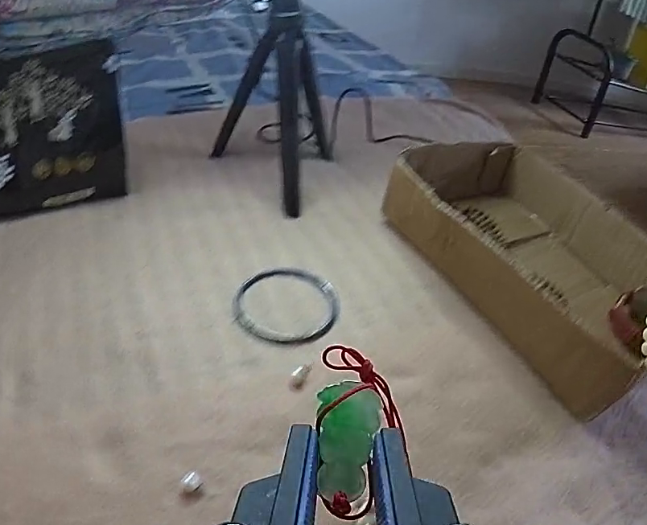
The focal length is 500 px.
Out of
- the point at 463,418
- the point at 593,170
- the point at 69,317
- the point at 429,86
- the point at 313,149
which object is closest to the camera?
the point at 463,418

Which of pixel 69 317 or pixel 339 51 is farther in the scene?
pixel 339 51

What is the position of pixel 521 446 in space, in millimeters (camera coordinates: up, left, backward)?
(-112, -123, -273)

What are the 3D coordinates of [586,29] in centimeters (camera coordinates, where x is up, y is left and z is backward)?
(119.3, -127.0, -201.0)

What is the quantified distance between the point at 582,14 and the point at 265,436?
2.513m

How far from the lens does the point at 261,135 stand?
21.55 inches

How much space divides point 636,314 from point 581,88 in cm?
230.1

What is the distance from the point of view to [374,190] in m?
0.489

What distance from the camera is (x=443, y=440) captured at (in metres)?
0.271

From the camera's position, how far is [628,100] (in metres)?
2.233

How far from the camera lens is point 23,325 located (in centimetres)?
29.8

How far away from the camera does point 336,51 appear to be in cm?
95.0

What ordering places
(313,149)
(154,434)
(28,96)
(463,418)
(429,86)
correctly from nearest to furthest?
(154,434) → (463,418) → (28,96) → (313,149) → (429,86)

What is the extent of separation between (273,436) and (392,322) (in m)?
0.124

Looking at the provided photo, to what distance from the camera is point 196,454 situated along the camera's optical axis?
0.809 ft

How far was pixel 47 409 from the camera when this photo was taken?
9.91 inches

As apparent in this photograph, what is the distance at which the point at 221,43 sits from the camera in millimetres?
903

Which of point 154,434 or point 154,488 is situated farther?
point 154,434

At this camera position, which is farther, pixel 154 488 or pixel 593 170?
pixel 593 170

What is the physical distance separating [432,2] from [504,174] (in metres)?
1.583

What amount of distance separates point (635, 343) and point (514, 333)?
0.114 metres

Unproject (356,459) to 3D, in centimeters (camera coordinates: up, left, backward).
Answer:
(-4.8, -0.8, -11.5)

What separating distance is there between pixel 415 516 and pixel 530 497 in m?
0.210
